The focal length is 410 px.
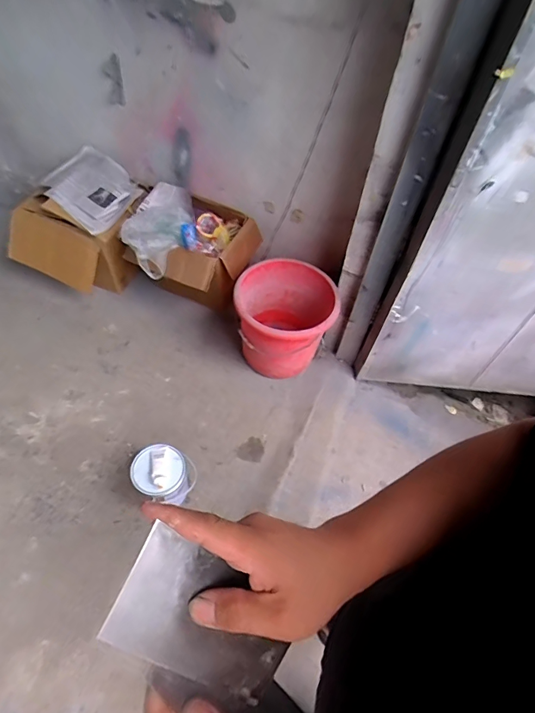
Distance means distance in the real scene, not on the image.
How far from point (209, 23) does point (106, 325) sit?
115.9 cm

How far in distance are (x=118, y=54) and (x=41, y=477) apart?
1541 mm

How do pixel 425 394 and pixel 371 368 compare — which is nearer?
pixel 371 368

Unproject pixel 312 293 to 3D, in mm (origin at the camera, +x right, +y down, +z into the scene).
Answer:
(182, -254, 1657)

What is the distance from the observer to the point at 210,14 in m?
1.260

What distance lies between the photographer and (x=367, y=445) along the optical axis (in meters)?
1.541

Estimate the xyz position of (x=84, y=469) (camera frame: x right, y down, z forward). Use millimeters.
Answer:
(-602, 373, 1359)

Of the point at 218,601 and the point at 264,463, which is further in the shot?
the point at 264,463

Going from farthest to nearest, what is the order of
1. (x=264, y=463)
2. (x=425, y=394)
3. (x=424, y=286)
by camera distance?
(x=425, y=394), (x=264, y=463), (x=424, y=286)

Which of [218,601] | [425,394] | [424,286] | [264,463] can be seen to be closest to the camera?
[218,601]

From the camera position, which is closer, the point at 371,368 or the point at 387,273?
the point at 387,273

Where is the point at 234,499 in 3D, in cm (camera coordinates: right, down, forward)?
(-10.5, 44.6, 129.1)

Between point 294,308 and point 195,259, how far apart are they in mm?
461

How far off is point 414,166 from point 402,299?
39.4 cm

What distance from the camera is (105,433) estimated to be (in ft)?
4.863

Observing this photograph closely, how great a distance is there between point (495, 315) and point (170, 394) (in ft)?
3.877

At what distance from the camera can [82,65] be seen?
1.618 metres

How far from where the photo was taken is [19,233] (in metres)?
1.713

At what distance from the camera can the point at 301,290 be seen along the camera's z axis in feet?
5.539

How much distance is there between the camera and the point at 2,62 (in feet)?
5.808

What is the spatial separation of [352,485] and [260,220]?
1130 millimetres

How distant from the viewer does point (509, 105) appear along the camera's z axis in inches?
33.57

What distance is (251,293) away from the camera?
5.492ft
